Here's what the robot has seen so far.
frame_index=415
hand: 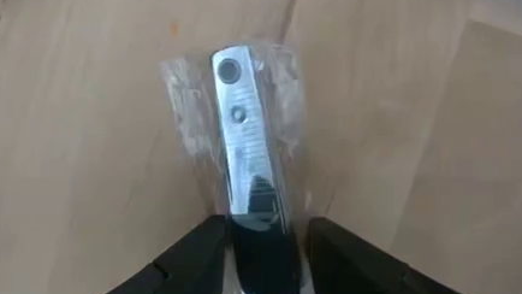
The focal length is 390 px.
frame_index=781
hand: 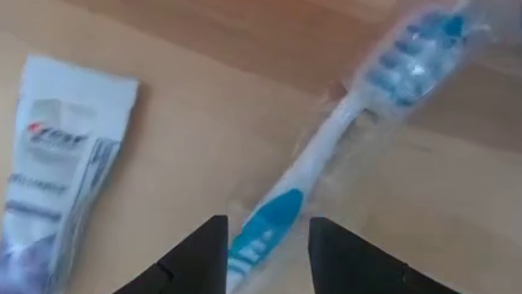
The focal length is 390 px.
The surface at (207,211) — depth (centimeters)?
12.9 cm
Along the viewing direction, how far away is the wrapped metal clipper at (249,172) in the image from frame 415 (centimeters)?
10.1 cm
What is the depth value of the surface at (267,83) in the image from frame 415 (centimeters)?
10.7 cm
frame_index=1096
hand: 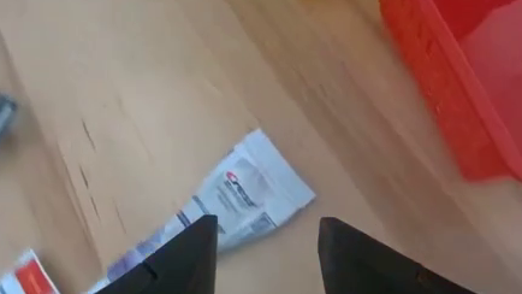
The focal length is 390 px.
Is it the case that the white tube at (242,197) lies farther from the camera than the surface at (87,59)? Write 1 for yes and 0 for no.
0
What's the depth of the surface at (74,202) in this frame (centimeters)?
17.4 cm
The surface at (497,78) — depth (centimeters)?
17.0 cm
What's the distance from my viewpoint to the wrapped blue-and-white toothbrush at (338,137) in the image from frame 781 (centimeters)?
12.4 cm
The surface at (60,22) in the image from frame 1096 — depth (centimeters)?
20.9 cm
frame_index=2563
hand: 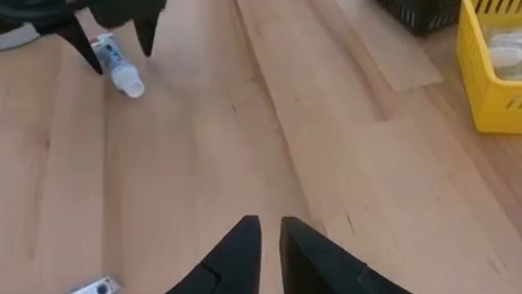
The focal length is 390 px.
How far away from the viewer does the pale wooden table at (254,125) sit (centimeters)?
30.0 cm
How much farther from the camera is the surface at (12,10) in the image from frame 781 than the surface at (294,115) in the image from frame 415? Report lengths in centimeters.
2.6 cm
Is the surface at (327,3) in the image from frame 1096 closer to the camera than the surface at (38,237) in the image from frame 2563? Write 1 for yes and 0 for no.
1
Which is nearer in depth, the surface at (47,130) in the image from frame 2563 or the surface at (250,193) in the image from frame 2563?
the surface at (250,193) in the image from frame 2563
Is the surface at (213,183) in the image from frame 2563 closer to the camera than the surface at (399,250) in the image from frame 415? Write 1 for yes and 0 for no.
0
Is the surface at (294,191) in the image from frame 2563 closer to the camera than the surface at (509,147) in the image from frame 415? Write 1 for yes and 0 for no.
0
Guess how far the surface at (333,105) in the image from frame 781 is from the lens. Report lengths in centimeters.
12.6 cm
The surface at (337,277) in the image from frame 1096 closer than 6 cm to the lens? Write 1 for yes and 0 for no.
0
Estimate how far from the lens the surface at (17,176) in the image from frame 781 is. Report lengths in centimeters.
11.5 cm
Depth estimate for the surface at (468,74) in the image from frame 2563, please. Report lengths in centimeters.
29.1 cm
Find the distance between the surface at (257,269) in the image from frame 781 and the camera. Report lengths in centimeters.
12.7 cm
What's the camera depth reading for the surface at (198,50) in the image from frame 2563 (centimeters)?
36.2 cm
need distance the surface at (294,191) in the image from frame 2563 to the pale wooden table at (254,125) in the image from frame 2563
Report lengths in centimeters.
6.6 cm
